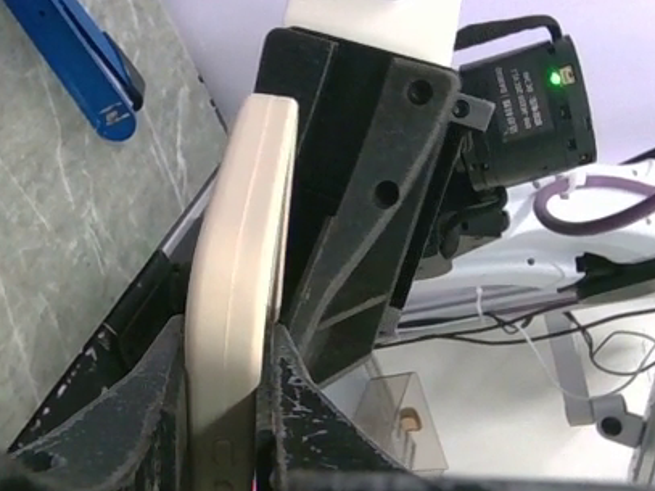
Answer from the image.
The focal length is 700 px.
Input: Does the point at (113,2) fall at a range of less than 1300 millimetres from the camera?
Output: yes
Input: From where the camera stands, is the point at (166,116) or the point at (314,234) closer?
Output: the point at (314,234)
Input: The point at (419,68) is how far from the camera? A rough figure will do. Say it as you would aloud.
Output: two hundred twelve millimetres
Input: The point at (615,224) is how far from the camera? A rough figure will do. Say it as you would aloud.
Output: four hundred forty-two millimetres
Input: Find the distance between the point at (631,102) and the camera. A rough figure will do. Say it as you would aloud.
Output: seven hundred twenty-three millimetres
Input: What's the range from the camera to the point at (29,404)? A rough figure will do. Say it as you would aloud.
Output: four hundred twenty-three millimetres
